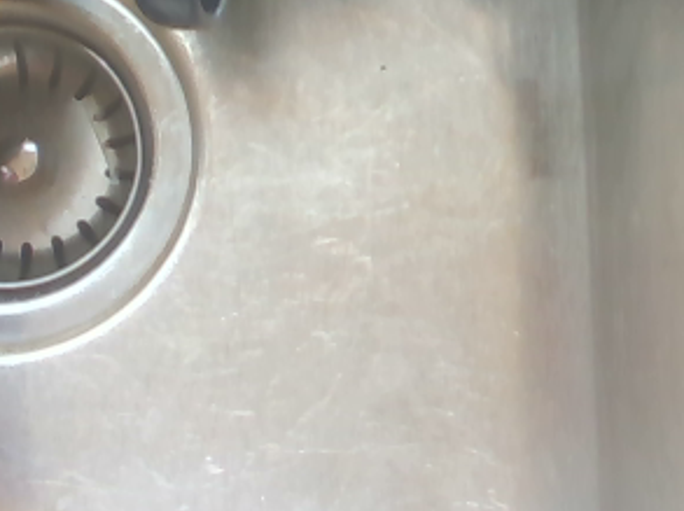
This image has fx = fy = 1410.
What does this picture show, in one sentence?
It shows a close view of a scratched metal sink, with a round slotted drain strainer at the left and a small part of a dark object at the top edge.
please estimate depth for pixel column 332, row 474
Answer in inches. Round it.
About 15 in
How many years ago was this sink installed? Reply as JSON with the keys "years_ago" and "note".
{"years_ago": null, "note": "The photo can't show when the sink was installed, so I can't tell."}
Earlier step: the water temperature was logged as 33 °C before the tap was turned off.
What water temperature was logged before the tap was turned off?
The logged water temperature was 33 °C.
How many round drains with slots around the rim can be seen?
There is one round slotted drain.
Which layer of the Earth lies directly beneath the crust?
The mantle lies directly beneath the crust.
